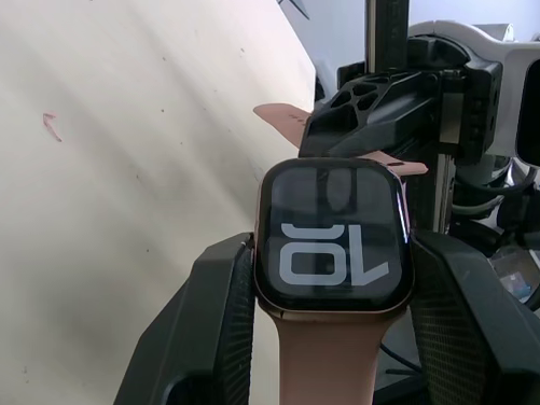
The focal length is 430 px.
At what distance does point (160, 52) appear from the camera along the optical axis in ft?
0.814

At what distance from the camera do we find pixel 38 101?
0.155 metres

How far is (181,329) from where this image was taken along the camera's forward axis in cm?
6.6

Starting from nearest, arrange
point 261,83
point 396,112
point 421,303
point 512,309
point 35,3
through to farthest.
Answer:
point 512,309 < point 421,303 < point 396,112 < point 35,3 < point 261,83

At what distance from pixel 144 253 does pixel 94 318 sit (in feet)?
0.120

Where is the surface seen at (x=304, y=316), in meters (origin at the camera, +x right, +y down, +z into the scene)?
(0.007, 0.023, 0.086)

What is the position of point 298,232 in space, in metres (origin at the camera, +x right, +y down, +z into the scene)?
(0.006, 0.006, 0.093)

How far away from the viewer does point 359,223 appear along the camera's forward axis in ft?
0.307

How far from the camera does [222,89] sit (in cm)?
30.1

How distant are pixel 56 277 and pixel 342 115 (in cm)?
9.9

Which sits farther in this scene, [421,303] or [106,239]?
[106,239]

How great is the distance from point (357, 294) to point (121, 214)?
0.366 ft

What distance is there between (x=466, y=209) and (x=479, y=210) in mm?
10

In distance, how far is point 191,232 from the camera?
201 millimetres

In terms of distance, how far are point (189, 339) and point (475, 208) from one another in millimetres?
301

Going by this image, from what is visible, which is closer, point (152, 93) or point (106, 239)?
point (106, 239)

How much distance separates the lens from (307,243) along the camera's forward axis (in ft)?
0.301

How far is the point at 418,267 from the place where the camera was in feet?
0.288

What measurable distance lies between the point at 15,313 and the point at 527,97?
178mm

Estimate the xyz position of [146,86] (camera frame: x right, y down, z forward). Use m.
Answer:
(-0.062, -0.058, 0.219)

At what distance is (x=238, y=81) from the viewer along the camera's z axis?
336 mm

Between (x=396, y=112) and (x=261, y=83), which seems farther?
(x=261, y=83)

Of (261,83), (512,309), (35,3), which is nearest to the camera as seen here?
(512,309)
